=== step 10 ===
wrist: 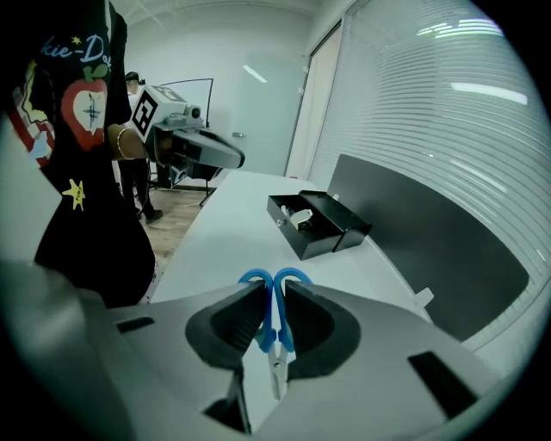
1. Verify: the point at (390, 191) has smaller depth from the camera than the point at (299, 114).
yep
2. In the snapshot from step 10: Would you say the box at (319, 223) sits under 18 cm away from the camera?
nope
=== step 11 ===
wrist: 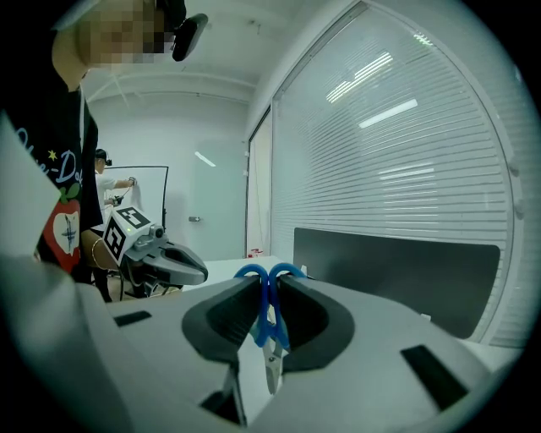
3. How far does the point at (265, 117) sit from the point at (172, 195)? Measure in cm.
174.4 cm
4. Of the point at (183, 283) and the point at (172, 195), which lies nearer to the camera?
the point at (183, 283)
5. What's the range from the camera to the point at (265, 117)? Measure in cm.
141.3 cm
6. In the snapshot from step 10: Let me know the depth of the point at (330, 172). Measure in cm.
73.2 cm
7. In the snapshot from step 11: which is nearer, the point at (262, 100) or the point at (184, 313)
the point at (184, 313)
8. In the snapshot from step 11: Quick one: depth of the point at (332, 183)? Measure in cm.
53.5 cm
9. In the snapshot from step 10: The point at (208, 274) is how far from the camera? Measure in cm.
21.7 cm
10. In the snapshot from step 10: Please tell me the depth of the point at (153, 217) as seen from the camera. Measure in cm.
122.4 cm
